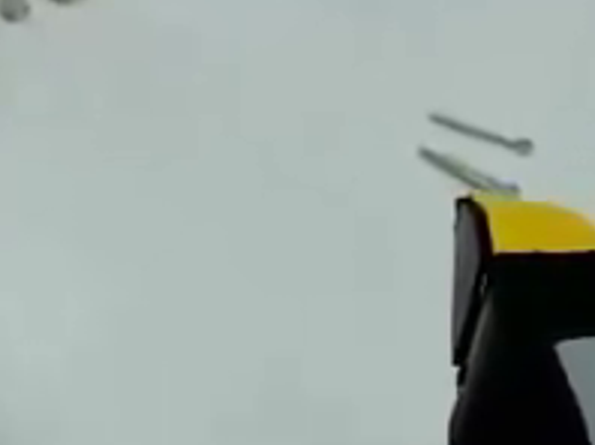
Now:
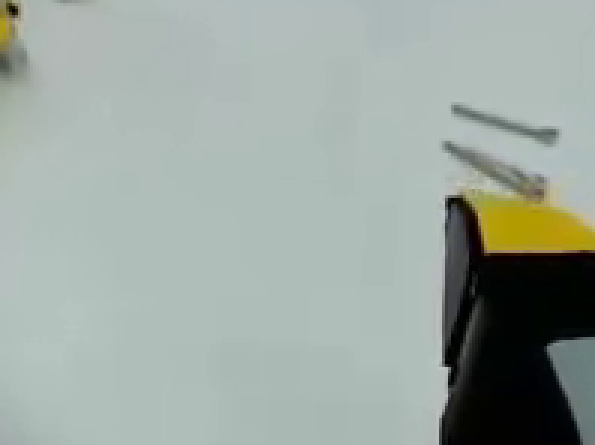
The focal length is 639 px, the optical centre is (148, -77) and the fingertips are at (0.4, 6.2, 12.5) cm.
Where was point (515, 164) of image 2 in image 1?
[490, 172]
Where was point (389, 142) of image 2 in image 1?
[370, 151]
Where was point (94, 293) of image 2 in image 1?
[81, 290]
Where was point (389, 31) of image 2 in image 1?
[373, 41]
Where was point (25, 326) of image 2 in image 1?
[13, 321]
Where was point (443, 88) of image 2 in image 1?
[423, 96]
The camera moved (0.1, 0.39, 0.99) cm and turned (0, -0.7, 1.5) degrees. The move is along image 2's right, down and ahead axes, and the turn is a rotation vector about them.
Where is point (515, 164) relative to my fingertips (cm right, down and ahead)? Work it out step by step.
Same point in image 1: (490, 172)
Lens distortion: too large to triangulate
Depth by eye ≈ 22.0 cm
Right of the camera ≈ 15.2 cm
Down from the camera ≈ 10.0 cm
From the fingertips = (right, down, depth) - fingertips = (15.2, 10.0, 22.0) - (0.4, 6.2, 12.5) = (14.8, 3.8, 9.5) cm
Between the fingers? no
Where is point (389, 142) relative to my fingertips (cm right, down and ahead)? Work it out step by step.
Same point in image 1: (370, 151)
Lens distortion: too large to triangulate
Depth by eye ≈ 24.8 cm
Right of the camera ≈ 10.3 cm
Down from the camera ≈ 9.4 cm
From the fingertips = (right, down, depth) - fingertips = (10.3, 9.4, 24.8) - (0.4, 6.2, 12.5) = (9.9, 3.2, 12.3) cm
Between the fingers? no
